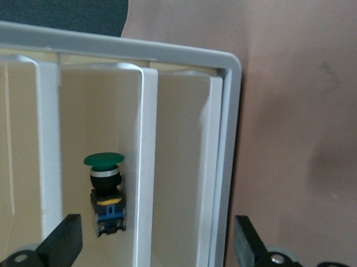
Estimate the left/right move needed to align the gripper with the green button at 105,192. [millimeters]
58 millimeters to the left
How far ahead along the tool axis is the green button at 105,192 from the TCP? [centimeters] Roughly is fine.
9 centimeters
